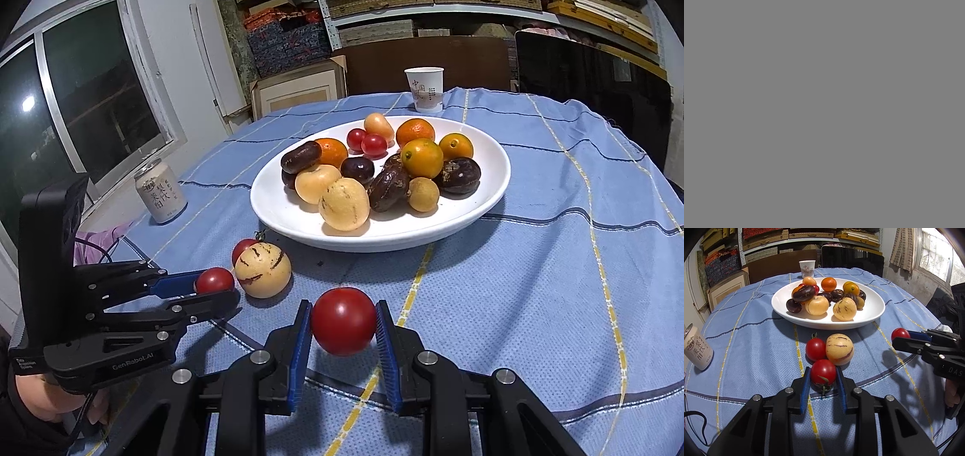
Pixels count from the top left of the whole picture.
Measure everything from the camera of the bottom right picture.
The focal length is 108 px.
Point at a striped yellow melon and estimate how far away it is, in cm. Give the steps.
Position in the image: (839, 348)
Endpoints: (825, 349), (854, 349)
Span in the image = 854 - 825 = 29 px
Actual span ~ 3.5 cm
Depth = focal length * actual span / span in the image = 108 * 3.5 / 29 = 13.0 cm
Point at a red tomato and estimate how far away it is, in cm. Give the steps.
Position in the image: (822, 371)
Endpoints: (812, 365), (834, 382)
Span in the image = sqrt((834 - 812)**2 + (382 - 365)**2) = 28 px
Actual span ~ 2.9 cm
Depth = focal length * actual span / span in the image = 108 * 2.9 / 28 = 11.2 cm
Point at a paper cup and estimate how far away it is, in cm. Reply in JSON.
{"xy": [806, 268], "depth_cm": 37.7}
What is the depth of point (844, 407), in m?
0.068
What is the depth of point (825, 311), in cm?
19.3
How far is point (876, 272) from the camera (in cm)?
122.7
